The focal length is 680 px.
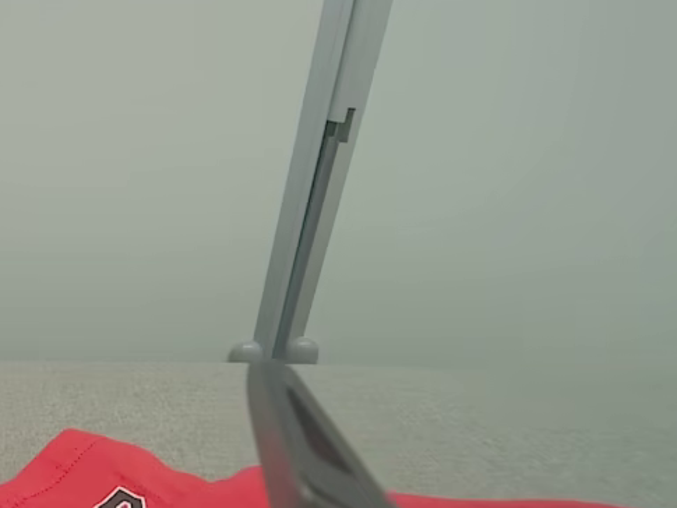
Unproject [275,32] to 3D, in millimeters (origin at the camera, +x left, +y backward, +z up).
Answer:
(60, -677, 207)

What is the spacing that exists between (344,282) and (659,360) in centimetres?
47.9

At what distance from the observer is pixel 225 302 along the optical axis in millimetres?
753

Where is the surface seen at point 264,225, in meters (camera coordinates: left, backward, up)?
(0.077, -0.741, 0.031)

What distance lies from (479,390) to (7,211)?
0.44 metres

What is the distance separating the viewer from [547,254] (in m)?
0.91

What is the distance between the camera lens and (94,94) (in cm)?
61.8

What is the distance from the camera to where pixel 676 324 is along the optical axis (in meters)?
1.03

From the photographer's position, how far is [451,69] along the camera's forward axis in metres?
0.78

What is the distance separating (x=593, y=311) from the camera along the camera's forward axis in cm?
97.3

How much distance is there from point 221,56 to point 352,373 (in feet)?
1.10

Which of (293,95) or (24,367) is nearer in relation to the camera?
(24,367)

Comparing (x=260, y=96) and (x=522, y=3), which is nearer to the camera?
(x=260, y=96)

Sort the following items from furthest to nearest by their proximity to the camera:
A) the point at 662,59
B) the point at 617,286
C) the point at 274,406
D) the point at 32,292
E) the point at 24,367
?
the point at 617,286, the point at 662,59, the point at 32,292, the point at 24,367, the point at 274,406

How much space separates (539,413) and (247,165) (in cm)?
36.5

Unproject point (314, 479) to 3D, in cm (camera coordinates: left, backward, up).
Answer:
(0.2, -8.2, -2.7)

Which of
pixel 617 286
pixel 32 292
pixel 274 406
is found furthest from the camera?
pixel 617 286

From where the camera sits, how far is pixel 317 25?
694 mm

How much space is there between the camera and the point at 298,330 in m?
0.82

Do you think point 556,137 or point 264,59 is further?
point 556,137

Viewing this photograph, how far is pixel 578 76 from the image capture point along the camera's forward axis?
83.7 centimetres

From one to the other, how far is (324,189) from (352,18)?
0.549 feet

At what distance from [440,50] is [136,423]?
1.776 feet
